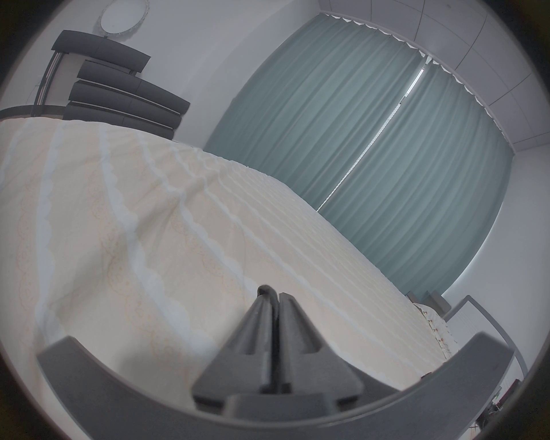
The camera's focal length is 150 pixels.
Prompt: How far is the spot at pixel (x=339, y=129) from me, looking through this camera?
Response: approx. 119.4cm

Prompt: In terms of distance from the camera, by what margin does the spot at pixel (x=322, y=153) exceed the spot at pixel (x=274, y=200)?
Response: approx. 81.1cm

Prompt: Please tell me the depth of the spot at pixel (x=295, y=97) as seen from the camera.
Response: approx. 129.3cm

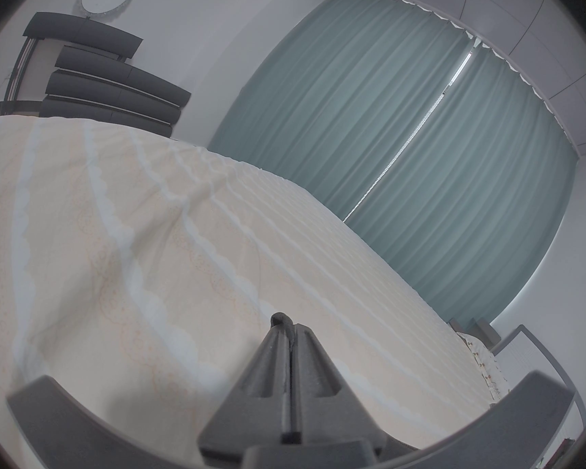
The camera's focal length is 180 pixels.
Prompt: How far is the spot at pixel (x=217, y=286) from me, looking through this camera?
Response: approx. 12.6cm

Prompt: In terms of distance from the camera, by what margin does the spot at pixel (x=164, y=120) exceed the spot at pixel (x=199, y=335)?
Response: approx. 110.5cm

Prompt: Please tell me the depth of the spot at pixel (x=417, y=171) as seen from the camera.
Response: approx. 111.1cm

